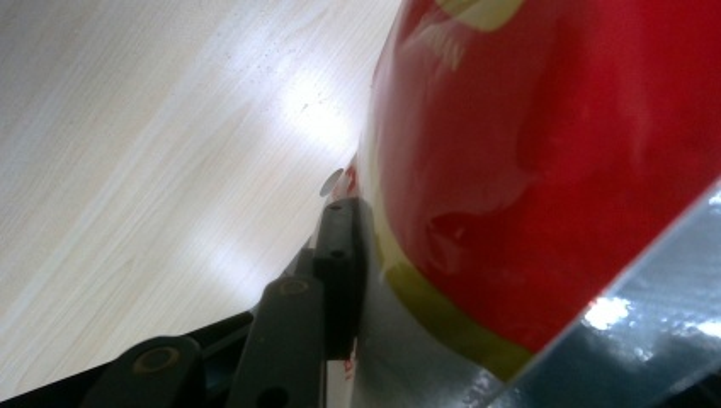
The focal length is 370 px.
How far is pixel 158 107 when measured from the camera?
21.7 cm

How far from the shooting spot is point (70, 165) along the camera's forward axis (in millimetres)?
196

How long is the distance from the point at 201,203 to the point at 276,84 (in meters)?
0.122

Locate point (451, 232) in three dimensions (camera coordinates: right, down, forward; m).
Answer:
(0.016, 0.005, 0.063)

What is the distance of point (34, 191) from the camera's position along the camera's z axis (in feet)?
0.623

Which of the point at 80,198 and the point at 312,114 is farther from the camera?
the point at 312,114

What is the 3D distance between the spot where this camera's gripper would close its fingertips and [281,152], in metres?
0.245

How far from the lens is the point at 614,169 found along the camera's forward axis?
0.167 ft

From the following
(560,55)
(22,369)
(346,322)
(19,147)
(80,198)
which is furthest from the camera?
(22,369)

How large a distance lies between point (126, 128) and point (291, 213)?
0.188m

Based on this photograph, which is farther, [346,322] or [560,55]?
[346,322]

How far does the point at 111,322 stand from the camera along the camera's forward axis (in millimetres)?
336

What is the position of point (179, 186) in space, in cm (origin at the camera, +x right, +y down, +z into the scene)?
(-13.8, -1.3, 28.3)

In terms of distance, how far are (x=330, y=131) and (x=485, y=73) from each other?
0.294 m

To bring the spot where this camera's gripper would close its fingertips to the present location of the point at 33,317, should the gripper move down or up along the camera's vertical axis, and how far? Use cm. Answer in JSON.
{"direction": "down", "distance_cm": 7.2}

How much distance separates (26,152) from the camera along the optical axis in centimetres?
17.3

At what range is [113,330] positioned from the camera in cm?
34.2

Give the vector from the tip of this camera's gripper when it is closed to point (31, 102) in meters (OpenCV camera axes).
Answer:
(-0.152, -0.051, 0.048)

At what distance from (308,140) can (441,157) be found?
28.7 cm

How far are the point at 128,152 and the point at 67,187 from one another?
3.7cm

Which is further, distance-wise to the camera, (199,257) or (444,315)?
(199,257)

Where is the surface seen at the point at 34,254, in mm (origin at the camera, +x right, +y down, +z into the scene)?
(-193, 30, 218)

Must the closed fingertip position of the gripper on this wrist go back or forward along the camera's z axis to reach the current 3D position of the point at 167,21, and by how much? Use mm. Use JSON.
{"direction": "forward", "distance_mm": 72}

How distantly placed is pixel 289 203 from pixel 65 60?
0.739 feet

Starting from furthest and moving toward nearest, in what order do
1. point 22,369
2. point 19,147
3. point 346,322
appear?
point 22,369 → point 19,147 → point 346,322

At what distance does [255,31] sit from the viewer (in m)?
0.237

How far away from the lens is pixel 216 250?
14.07 inches
